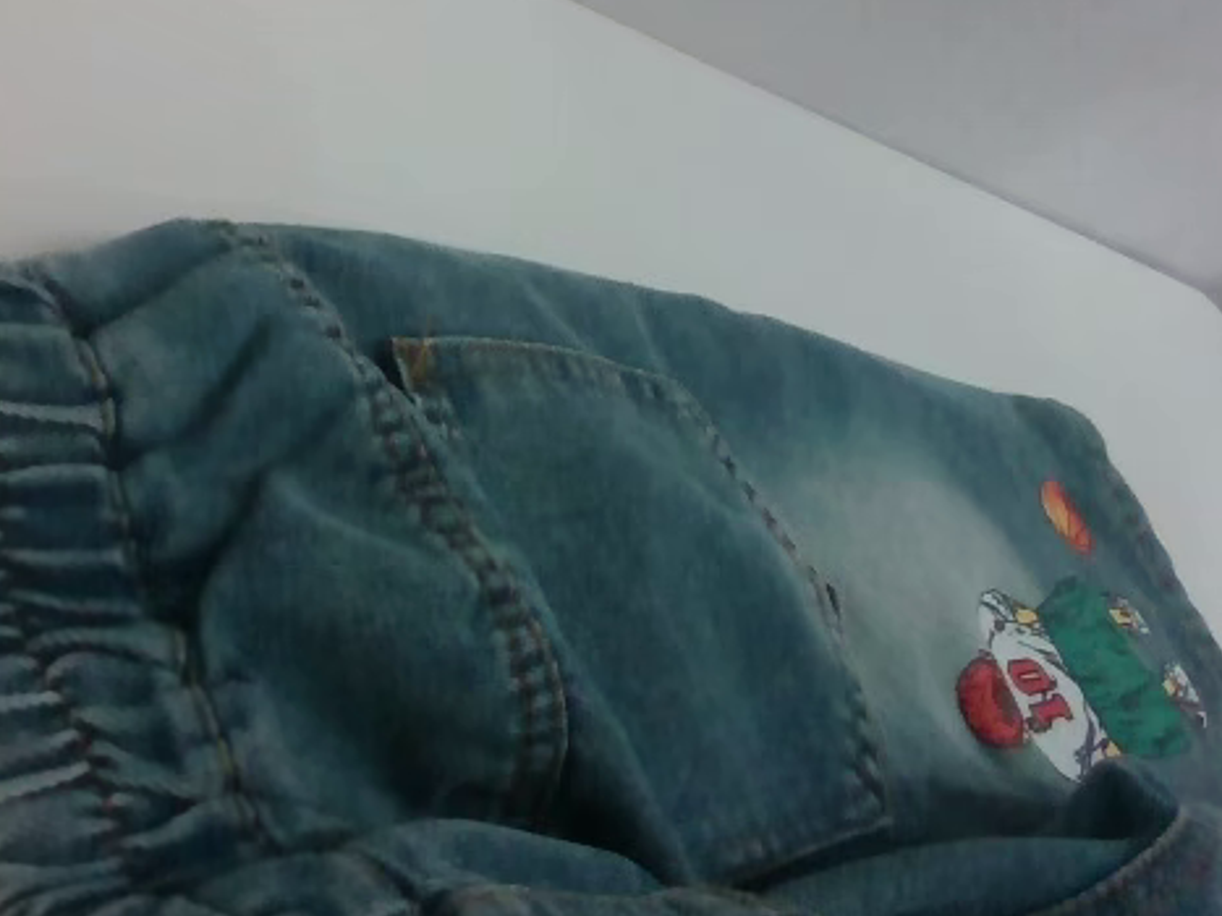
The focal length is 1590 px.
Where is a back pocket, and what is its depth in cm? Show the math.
Position in the image: (726, 760)
Endpoints: (570, 353), (757, 872)
Size in pixels = sqrt((757 - 570)**2 + (872 - 353)**2) = 552 px
Real size ~ 12.6 cm
Depth = focal length * real size / size in pixels = 1590 * 12.6 / 552 = 36.3 cm
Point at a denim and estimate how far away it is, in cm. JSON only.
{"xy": [435, 655], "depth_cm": 27.1}
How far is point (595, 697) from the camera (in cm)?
28.5
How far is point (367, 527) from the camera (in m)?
0.282
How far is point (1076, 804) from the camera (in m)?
0.366
